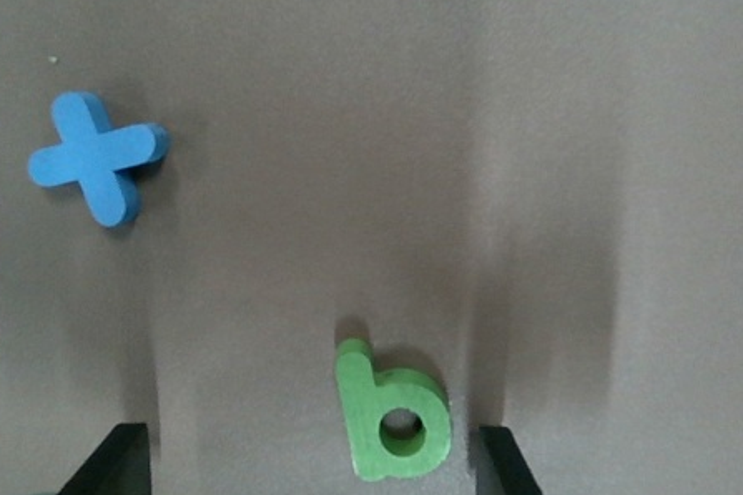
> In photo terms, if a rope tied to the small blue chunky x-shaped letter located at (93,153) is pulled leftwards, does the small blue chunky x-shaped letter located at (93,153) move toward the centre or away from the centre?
Away from the centre
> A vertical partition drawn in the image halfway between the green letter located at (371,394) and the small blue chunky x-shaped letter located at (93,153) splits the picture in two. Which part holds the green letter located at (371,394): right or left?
Right
